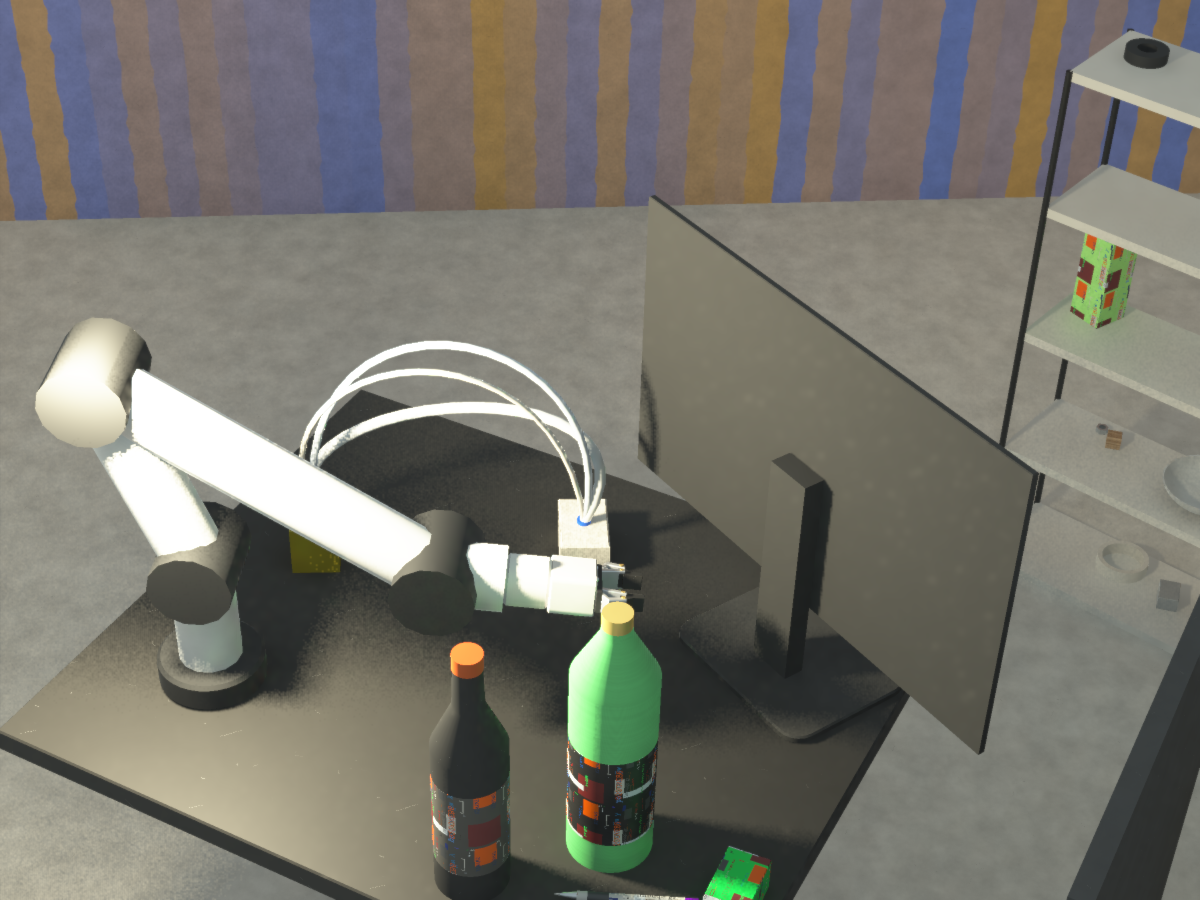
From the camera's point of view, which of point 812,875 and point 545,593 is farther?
point 812,875

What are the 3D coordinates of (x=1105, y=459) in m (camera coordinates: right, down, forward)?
(0.891, 0.017, 3.596)

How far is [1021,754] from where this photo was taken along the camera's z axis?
3385mm

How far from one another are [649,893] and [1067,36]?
3.060m

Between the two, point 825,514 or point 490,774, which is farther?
point 825,514

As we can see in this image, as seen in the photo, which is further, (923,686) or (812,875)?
(812,875)

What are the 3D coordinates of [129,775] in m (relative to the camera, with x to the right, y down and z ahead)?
(-0.491, 0.340, 2.128)

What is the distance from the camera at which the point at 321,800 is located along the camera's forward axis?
2.106m

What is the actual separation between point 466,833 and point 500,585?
269 millimetres

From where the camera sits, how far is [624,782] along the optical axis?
196.1cm

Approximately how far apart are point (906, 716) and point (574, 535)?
125.5cm

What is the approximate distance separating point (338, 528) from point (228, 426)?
0.150 m

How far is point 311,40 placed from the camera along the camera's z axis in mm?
4424

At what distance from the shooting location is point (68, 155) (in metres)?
4.546

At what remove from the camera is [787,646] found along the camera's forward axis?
222.0 centimetres

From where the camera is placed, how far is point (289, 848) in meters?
2.055

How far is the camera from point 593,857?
2030 millimetres
